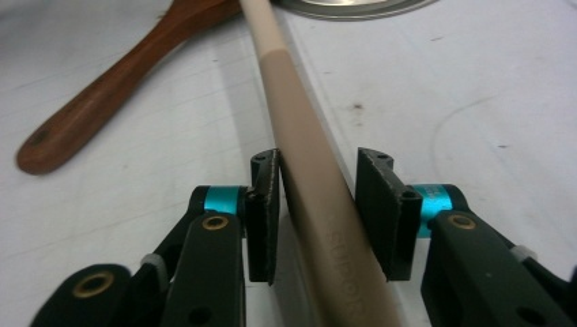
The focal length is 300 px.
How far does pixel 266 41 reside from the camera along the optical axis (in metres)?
0.14

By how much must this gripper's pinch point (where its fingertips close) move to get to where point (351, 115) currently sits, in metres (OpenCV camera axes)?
(0.019, -0.028, 0.019)

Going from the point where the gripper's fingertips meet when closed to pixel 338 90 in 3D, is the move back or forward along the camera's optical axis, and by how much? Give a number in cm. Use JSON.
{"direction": "forward", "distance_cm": 2.8}

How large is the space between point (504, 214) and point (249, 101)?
115 millimetres

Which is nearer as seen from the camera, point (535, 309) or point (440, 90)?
point (535, 309)

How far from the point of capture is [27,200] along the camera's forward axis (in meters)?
0.14

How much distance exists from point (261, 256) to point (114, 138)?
0.405 feet

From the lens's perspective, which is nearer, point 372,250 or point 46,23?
point 372,250

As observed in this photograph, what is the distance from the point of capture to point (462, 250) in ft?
0.18

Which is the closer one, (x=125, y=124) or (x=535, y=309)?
(x=535, y=309)

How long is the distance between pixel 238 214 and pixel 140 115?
11.7cm

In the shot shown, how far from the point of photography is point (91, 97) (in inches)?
5.82

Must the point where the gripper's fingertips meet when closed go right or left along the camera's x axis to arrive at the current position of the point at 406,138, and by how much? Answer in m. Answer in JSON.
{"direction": "right", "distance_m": 0.039}

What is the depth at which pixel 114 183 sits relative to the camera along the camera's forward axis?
5.42 inches

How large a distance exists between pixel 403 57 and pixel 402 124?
4.1 cm

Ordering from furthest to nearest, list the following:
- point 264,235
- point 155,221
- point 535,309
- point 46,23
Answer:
point 46,23 > point 155,221 > point 264,235 > point 535,309

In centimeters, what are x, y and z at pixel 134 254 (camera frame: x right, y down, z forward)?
(-6.2, 3.6, 11.7)

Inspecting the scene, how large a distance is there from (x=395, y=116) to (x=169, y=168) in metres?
0.10

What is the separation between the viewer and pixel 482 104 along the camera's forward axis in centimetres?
12.2

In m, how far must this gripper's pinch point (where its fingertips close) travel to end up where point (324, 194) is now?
0.03

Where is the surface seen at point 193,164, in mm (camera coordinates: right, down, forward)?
(-43, 1, 134)

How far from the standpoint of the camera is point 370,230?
3.12 inches

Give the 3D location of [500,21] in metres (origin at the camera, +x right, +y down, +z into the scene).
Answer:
(0.104, -0.069, 0.144)

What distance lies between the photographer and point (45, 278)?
119 mm

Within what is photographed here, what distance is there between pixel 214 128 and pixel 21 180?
10.4cm

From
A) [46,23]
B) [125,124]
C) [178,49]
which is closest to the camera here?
[125,124]

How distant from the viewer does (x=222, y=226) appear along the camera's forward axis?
0.07 meters
